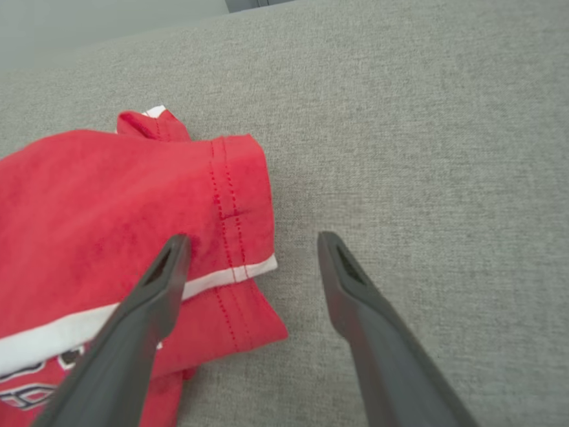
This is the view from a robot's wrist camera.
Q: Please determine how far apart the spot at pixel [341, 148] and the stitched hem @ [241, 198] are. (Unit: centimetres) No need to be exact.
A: 8 centimetres
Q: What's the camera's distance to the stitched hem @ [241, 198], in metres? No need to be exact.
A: 0.11 metres
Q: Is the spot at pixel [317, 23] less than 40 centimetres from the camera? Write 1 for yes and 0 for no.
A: 1
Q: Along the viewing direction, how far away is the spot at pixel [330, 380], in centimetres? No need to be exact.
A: 13 centimetres
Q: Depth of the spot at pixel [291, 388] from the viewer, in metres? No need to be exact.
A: 0.13 metres
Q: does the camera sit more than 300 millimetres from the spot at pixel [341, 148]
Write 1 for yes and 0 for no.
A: 0
